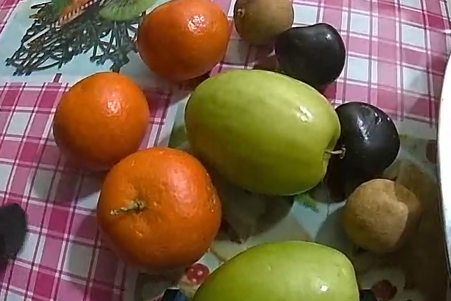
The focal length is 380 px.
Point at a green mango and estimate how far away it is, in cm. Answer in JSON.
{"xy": [265, 131], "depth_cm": 10.7}
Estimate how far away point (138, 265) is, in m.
0.108
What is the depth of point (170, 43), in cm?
12.6
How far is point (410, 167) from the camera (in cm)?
14.1
